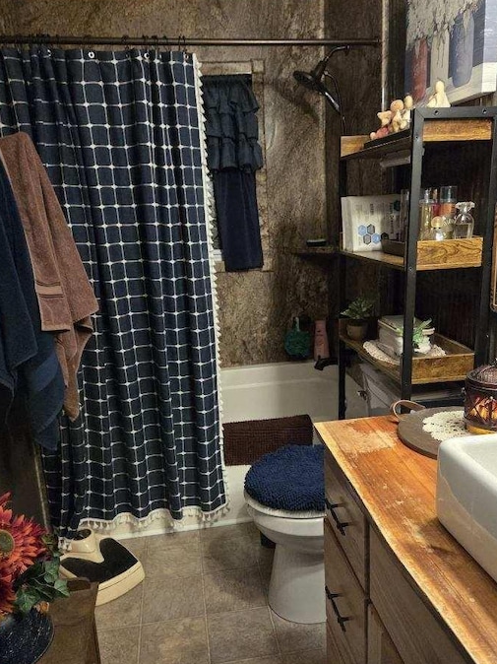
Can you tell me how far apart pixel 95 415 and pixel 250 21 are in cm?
235

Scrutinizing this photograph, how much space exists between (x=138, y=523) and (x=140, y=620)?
49 cm

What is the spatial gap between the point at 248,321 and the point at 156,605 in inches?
73.0

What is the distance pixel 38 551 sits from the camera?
3.66 feet

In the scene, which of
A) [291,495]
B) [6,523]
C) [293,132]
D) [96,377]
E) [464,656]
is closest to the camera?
[464,656]

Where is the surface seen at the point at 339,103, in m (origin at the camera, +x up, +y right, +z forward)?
(1.15, 0.46, 2.84)

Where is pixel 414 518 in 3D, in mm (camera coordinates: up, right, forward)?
(-326, 290, 952)

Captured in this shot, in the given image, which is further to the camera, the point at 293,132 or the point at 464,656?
the point at 293,132

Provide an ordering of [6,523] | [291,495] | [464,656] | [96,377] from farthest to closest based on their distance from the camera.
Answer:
1. [96,377]
2. [291,495]
3. [6,523]
4. [464,656]

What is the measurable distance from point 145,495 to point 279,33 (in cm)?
260

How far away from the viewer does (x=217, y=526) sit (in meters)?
2.50

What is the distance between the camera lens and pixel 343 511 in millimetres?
1191

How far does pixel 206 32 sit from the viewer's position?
10.3 feet

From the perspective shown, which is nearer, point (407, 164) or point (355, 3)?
point (407, 164)

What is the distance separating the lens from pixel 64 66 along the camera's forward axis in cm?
203

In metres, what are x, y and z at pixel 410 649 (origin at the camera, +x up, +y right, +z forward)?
(-0.50, 0.26, 0.85)

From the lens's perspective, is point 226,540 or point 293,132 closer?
point 226,540

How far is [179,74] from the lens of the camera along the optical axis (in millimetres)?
2068

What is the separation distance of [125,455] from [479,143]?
1.76 metres

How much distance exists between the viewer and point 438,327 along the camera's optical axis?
1989 millimetres

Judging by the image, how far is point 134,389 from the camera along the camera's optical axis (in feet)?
7.42

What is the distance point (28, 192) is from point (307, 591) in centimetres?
161

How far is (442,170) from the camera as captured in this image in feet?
6.16
